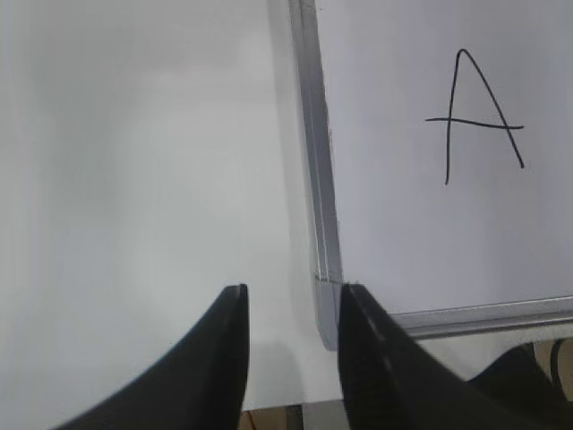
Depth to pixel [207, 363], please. About 79 mm.
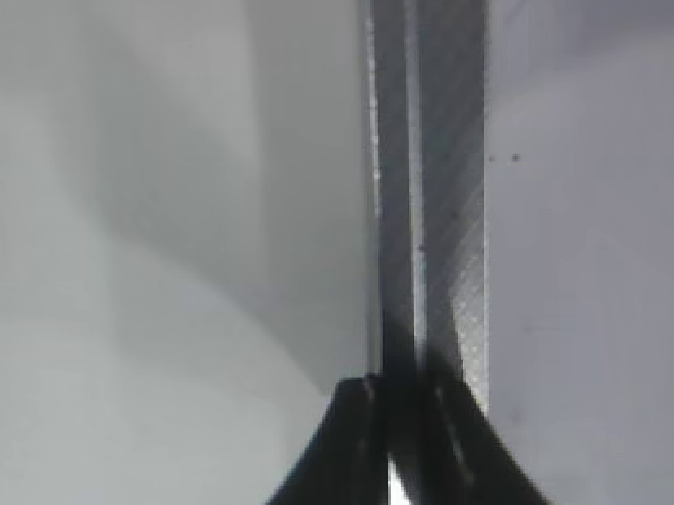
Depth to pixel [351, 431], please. About 99 mm.
